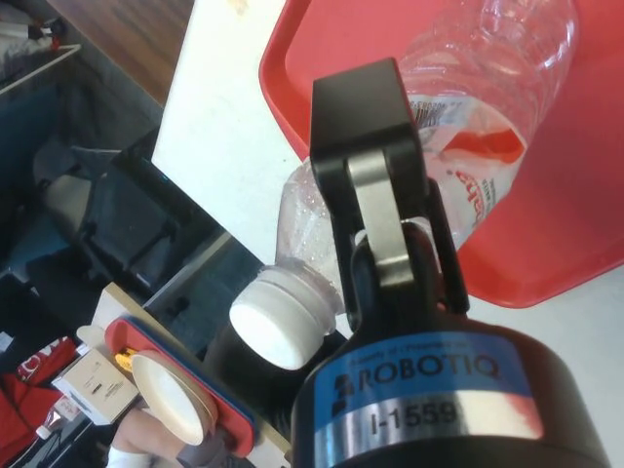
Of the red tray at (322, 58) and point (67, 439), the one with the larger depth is point (67, 439).
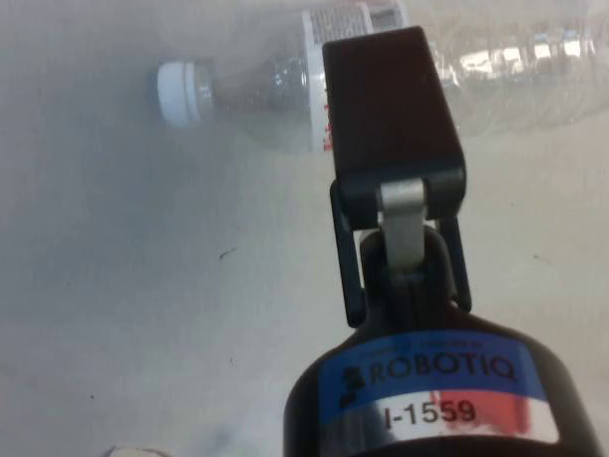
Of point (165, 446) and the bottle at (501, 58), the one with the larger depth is point (165, 446).
